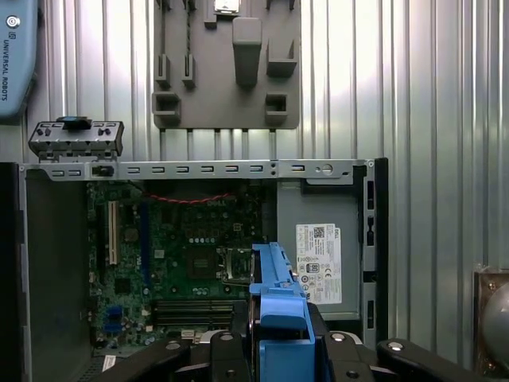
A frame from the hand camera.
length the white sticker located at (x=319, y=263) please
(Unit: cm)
7.7 centimeters.
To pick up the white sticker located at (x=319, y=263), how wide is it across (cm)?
4.2 centimeters.
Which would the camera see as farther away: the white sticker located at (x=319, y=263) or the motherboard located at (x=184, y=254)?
The motherboard.
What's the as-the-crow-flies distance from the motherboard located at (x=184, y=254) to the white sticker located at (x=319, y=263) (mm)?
211 millimeters.
